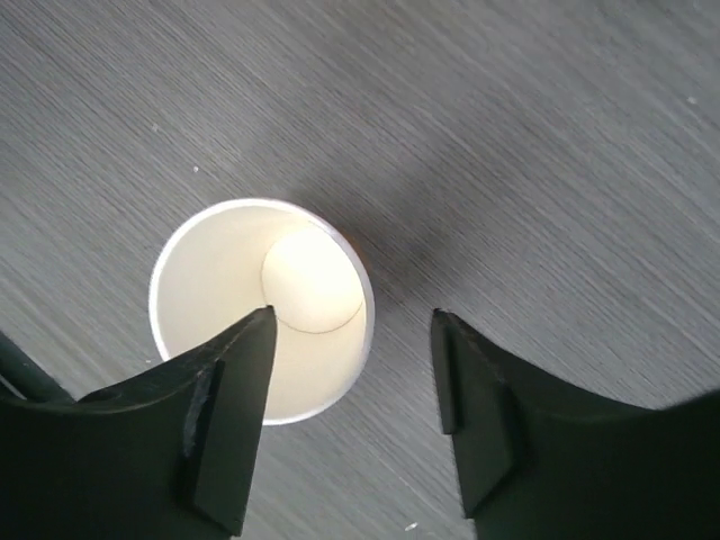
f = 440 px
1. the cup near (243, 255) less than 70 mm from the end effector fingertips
No.
